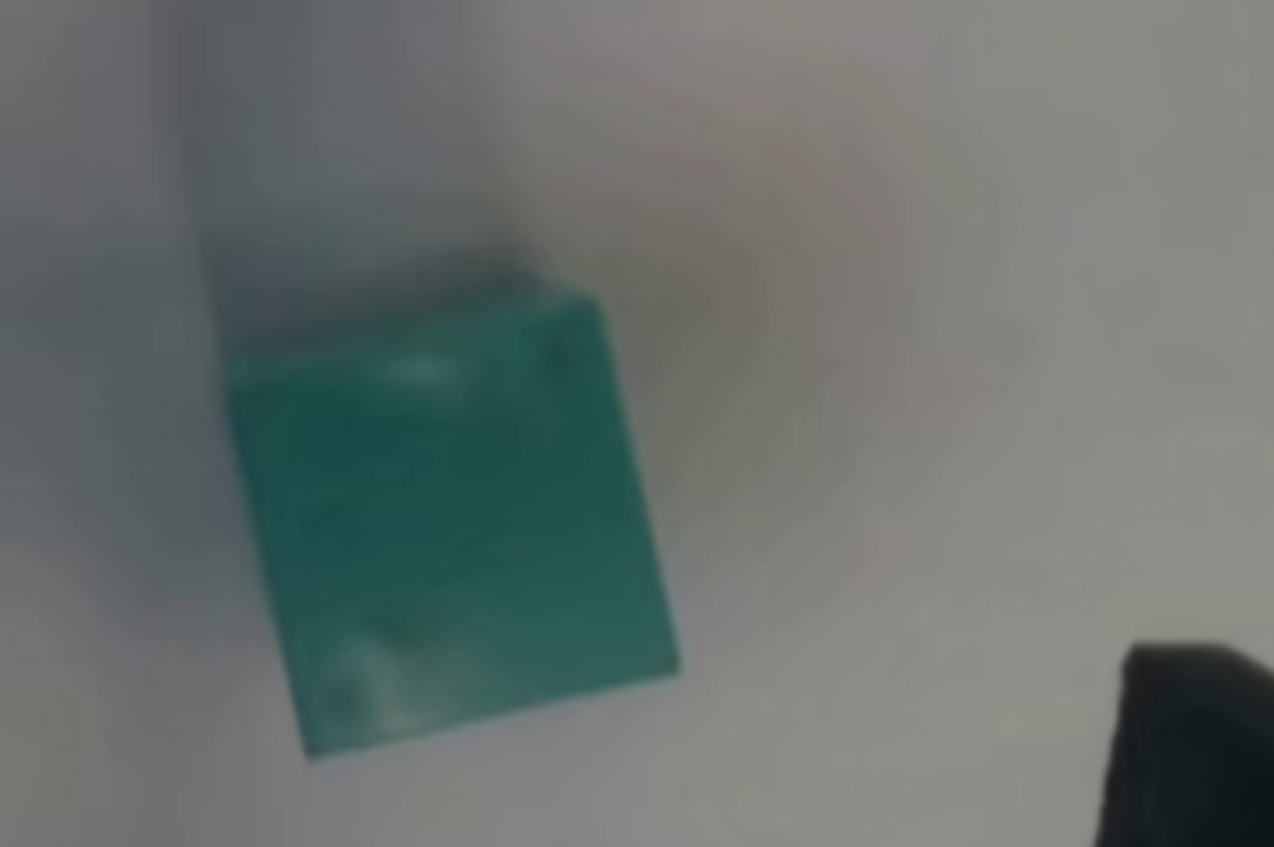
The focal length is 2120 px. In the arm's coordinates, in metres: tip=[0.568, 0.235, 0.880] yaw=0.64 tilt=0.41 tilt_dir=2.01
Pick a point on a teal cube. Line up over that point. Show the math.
Teal cube: pixel (446, 505)
Spot straight below the gripper: (279, 481)
Offset right in the image: about 0.018 m
Offset up in the image: about -0.003 m
Image right, in the arm's axes = (cos(yaw), sin(yaw)) = (cos(0.64), sin(0.64)) = (0.802, 0.597)
Image up, in the arm's axes = (-sin(yaw), cos(yaw)) = (-0.597, 0.802)
Move = offset right * image right + offset up * image up = 0.018 * (0.802, 0.597) + (-0.003) * (-0.597, 0.802) = (0.016, 0.008) m
Goal = tip + move = (0.568, 0.235) + (0.016, 0.008) = (0.584, 0.243) m
Length of the move = sqrt(0.016^2 + 0.008^2) = 0.018 m
Lined up before moving (within 0.02 m)? 0.018 < 0.02, so yes
